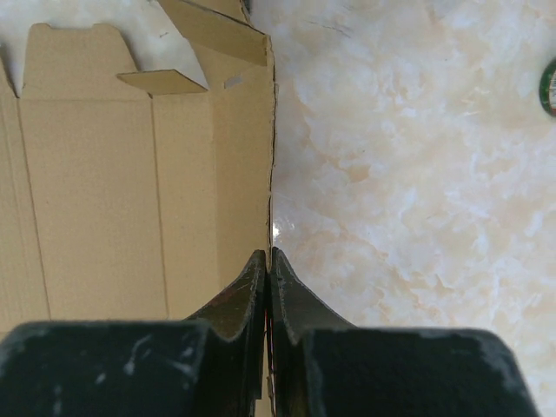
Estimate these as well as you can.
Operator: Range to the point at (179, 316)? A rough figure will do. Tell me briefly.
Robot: About 11 inches.
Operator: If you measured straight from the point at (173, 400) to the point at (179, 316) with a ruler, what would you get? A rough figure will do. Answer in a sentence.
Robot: My estimate is 11 inches.
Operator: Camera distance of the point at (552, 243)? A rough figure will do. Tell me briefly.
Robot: Roughly 13 inches from the viewpoint.
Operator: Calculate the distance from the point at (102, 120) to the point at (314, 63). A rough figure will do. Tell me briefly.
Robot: approx 6 inches
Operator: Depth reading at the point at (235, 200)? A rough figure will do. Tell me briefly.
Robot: Estimated at 10 inches.
